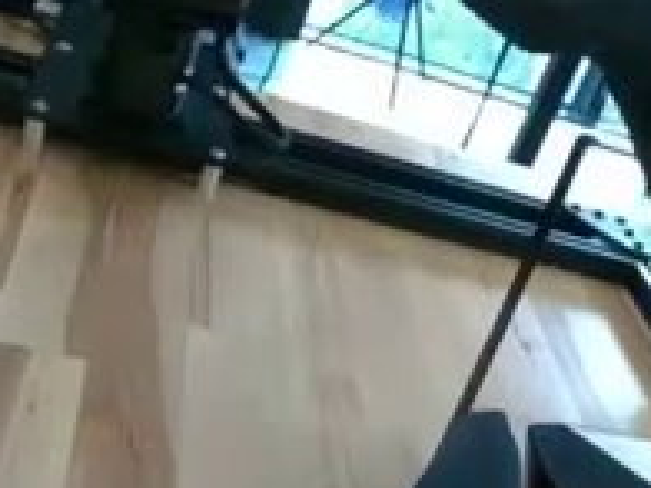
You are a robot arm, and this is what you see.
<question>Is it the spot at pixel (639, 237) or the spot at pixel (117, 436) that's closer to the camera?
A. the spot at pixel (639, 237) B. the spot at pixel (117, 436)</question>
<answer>B.</answer>
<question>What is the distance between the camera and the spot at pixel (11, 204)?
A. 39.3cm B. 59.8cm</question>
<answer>B.</answer>
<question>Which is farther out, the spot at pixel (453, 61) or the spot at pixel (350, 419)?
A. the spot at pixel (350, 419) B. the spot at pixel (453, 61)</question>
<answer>B.</answer>
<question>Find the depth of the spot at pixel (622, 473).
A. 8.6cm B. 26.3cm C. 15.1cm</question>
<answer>A.</answer>
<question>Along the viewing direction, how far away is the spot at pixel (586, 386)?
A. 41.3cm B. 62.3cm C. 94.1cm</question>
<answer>B.</answer>
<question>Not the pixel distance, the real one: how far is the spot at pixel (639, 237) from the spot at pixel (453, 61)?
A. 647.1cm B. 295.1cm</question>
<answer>B.</answer>
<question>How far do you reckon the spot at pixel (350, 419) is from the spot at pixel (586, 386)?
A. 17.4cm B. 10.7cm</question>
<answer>A.</answer>
